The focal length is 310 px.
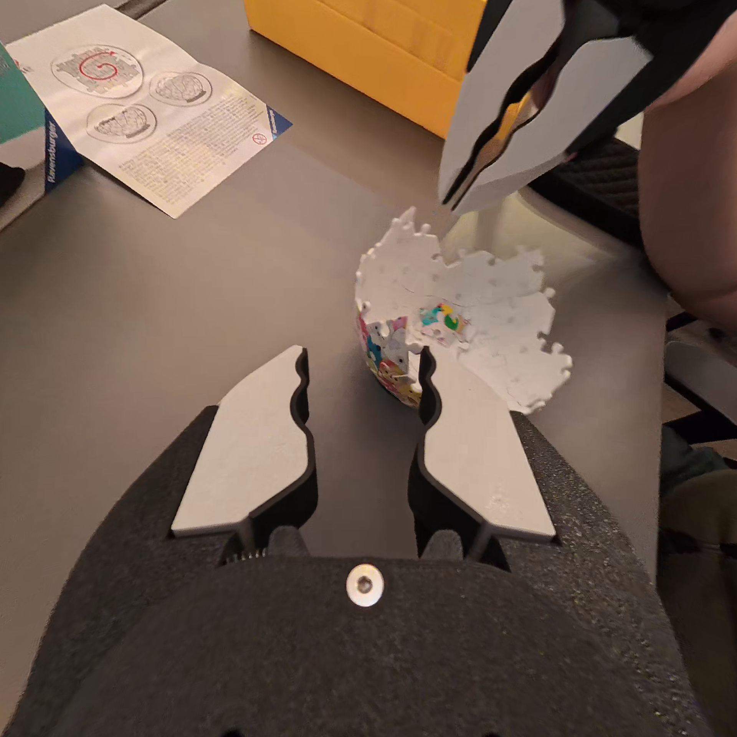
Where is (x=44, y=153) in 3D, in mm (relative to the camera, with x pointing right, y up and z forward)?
(-216, 143, 206)

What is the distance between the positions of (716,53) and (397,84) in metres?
0.236

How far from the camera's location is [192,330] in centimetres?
20.8

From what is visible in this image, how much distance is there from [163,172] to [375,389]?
23.6 centimetres

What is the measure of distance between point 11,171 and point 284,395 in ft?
0.845

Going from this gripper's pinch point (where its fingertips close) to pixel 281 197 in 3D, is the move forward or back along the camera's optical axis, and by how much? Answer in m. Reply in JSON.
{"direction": "forward", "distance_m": 0.113}

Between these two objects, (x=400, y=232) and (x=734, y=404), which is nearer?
(x=400, y=232)

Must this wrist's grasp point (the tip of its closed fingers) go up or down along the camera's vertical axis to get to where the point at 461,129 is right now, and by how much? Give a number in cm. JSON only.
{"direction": "up", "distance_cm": 11.4}

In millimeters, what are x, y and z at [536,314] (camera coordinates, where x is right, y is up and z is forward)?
(104, 33, 191)

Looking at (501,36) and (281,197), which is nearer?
(501,36)

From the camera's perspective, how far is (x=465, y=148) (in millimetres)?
160

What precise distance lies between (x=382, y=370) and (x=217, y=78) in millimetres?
327

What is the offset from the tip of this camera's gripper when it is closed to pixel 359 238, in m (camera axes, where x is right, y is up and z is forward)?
(-0.007, 0.100, 0.116)

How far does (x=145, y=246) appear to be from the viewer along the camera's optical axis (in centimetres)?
22.0

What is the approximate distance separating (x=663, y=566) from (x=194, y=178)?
549 millimetres

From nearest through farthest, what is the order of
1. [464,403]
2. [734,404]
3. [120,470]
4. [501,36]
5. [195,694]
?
[195,694], [464,403], [501,36], [120,470], [734,404]

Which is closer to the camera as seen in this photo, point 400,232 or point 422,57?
point 400,232

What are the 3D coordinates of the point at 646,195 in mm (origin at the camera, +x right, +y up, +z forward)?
(251, 157, 280)

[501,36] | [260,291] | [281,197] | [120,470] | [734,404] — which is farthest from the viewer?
[734,404]

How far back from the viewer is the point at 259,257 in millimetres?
236

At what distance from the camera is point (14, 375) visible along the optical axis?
0.587 ft

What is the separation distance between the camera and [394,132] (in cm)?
31.1

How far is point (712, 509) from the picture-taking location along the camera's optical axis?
0.309 metres

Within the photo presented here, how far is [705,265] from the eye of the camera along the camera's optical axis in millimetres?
283

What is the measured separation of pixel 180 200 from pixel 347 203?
131 millimetres

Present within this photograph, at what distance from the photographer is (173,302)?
0.693 ft

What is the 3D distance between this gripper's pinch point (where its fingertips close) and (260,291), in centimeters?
12.4
